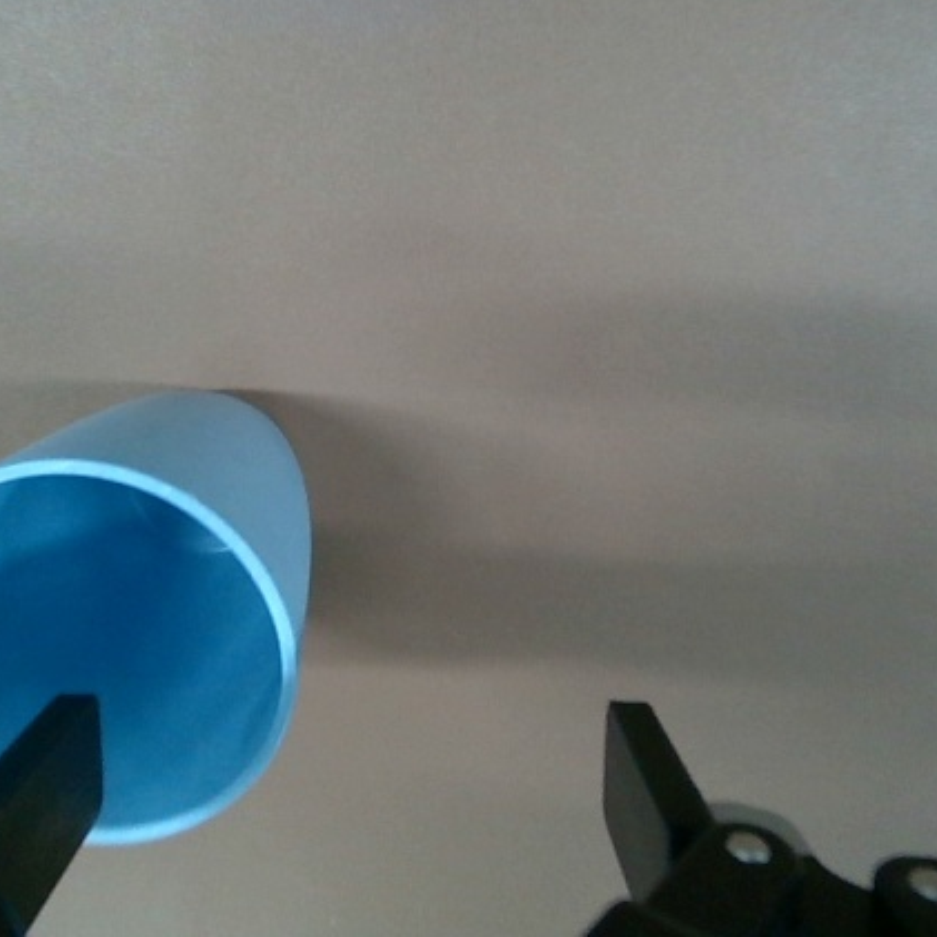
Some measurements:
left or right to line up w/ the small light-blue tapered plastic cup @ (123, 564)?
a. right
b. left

b. left

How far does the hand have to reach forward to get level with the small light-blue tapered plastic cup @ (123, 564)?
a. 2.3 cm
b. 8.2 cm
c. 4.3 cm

b. 8.2 cm

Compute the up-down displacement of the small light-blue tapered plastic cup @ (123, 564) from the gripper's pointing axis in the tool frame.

up by 0.6 cm

